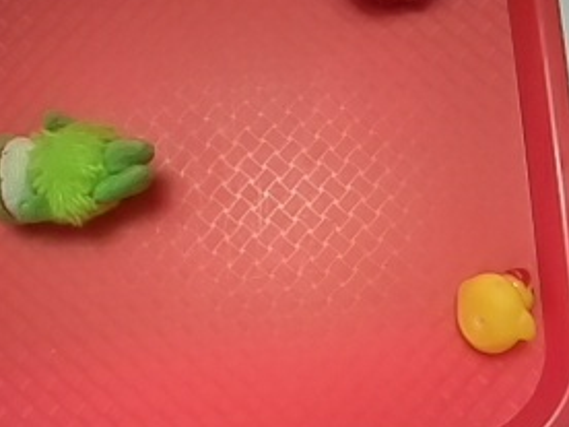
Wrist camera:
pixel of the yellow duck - (497, 310)
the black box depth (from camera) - no black box in this image
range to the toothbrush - no toothbrush in view
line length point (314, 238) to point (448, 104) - 8.7 cm
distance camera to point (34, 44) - 33.1 cm
